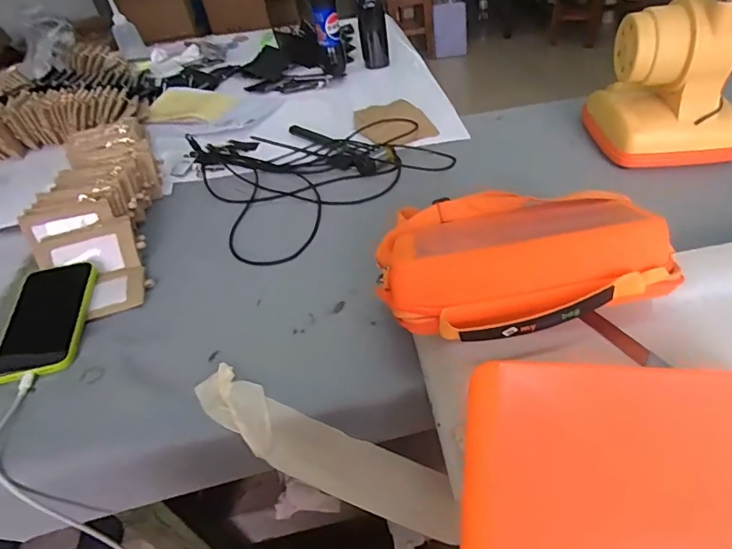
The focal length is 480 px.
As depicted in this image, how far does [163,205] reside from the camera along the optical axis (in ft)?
2.70

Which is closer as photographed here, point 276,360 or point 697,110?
point 276,360

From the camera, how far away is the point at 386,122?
0.91 meters

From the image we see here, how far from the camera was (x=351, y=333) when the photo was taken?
1.797ft

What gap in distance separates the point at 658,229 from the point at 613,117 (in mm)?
436

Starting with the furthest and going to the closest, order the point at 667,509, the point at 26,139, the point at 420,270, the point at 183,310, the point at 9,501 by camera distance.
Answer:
the point at 26,139
the point at 183,310
the point at 9,501
the point at 420,270
the point at 667,509

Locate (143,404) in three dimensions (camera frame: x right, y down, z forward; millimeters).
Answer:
(-224, 133, 527)

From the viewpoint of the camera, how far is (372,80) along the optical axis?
115.7 cm

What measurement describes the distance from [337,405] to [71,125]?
0.87 meters

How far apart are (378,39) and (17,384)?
99.8 cm

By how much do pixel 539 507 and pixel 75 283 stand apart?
0.59m

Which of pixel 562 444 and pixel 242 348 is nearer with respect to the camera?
pixel 562 444

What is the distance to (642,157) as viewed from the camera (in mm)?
703

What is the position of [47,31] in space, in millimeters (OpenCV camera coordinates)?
(-707, -548, 1190)

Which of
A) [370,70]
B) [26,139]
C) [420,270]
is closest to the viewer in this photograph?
[420,270]

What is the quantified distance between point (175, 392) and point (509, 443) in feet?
1.18

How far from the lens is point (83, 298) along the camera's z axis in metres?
0.63

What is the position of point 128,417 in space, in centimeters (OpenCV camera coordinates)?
(-23.5, 14.3, 51.9)

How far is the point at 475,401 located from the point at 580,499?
9.7 cm

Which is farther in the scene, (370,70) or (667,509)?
(370,70)

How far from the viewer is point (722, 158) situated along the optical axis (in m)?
0.70

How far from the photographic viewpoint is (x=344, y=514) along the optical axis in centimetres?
78.3

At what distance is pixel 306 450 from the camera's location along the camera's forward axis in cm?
48.1
